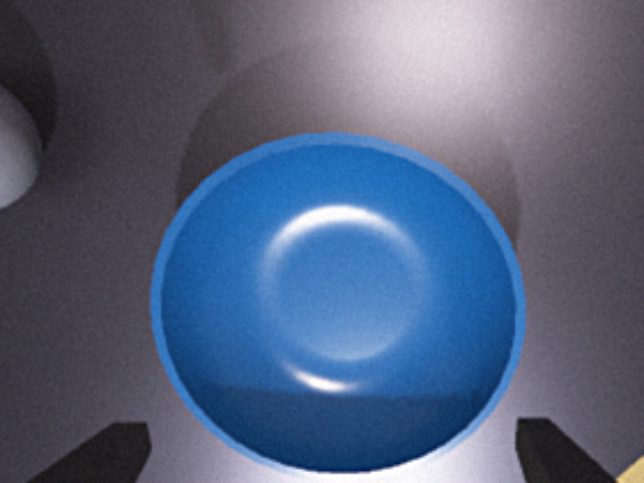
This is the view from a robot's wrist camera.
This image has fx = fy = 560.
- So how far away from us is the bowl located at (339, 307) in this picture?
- 7.6 inches, roughly.
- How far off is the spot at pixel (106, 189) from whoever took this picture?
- 7.8 inches, roughly.
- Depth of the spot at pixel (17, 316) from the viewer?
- Looks like 8.4 inches.
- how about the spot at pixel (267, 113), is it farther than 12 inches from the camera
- Nope
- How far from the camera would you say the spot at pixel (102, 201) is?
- Looks like 7.8 inches.
